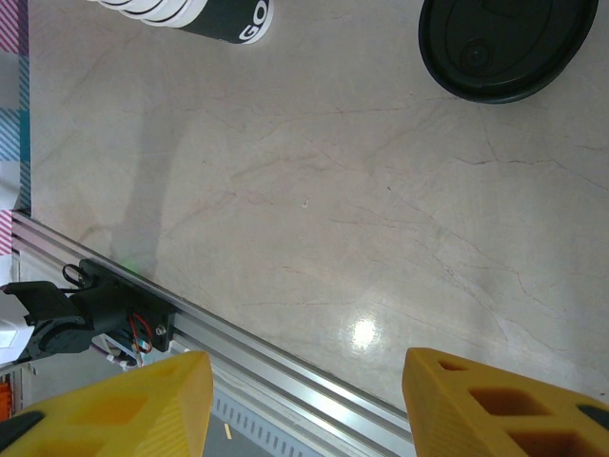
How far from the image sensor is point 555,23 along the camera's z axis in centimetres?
18.9

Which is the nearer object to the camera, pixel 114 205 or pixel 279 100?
pixel 279 100

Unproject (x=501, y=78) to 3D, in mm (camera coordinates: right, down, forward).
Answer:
(112, -84, 206)

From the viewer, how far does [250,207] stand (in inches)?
15.82

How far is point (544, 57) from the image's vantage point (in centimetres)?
19.5

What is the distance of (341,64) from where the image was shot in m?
0.329

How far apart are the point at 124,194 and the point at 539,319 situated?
0.489 metres

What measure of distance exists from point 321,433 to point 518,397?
1.252 ft

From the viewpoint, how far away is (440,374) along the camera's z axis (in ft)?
0.244

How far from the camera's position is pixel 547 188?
0.268 m

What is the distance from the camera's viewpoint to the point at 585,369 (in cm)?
27.3

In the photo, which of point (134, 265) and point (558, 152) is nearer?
point (558, 152)

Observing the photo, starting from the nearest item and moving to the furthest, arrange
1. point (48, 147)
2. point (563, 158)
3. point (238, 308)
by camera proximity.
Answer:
point (563, 158), point (238, 308), point (48, 147)

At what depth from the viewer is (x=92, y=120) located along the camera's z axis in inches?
20.20

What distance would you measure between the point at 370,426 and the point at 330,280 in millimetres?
151

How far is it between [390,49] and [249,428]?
0.439m

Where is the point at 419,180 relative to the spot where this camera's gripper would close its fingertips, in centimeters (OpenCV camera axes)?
(9.8, -7.6, 21.8)

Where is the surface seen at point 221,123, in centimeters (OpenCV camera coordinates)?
(-8.5, -11.5, 40.4)

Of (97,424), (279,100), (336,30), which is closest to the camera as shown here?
(97,424)

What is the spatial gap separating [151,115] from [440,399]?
47.0 centimetres

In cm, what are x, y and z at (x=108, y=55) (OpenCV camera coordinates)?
(-24.8, -22.5, 47.9)

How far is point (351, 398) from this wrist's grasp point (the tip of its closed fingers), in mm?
318

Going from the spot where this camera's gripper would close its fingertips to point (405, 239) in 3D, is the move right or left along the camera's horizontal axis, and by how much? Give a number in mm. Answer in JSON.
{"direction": "right", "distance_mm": 90}

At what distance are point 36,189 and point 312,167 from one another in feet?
1.699

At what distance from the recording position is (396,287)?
335 mm

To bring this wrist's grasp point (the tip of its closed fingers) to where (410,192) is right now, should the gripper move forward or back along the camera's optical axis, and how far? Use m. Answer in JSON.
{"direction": "forward", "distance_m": 0.224}

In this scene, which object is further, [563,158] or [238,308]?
[238,308]
